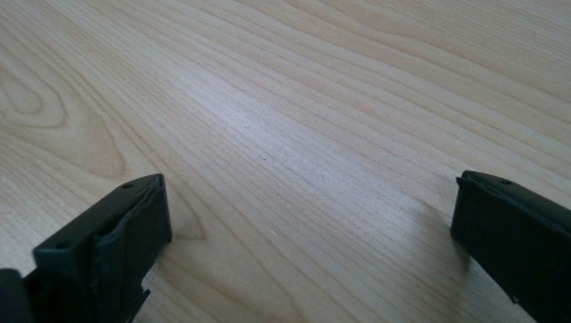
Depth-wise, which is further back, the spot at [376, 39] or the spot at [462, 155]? The spot at [376, 39].
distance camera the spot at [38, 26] Approximately 14 centimetres.
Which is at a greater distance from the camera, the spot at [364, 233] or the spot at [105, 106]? The spot at [105, 106].
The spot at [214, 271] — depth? Approximately 9 centimetres.
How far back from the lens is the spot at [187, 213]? Approximately 10 centimetres.
